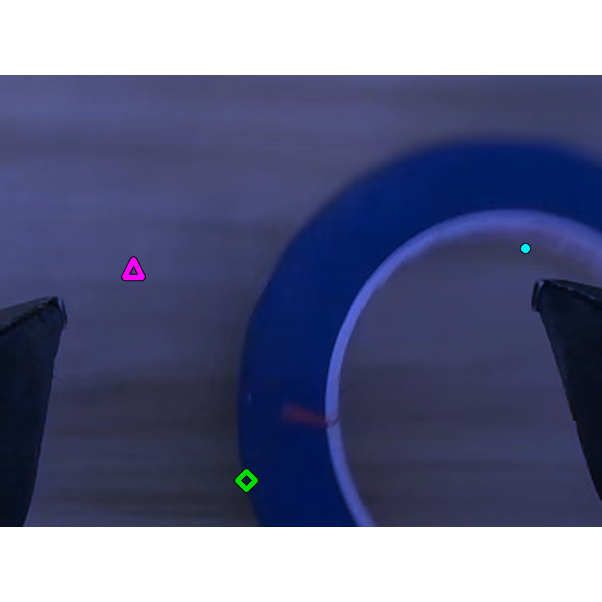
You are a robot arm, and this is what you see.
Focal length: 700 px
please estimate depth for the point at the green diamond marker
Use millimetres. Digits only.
130
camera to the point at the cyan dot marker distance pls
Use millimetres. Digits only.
152
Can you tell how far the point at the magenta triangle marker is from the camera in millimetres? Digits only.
143
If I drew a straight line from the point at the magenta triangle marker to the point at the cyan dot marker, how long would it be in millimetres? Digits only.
83
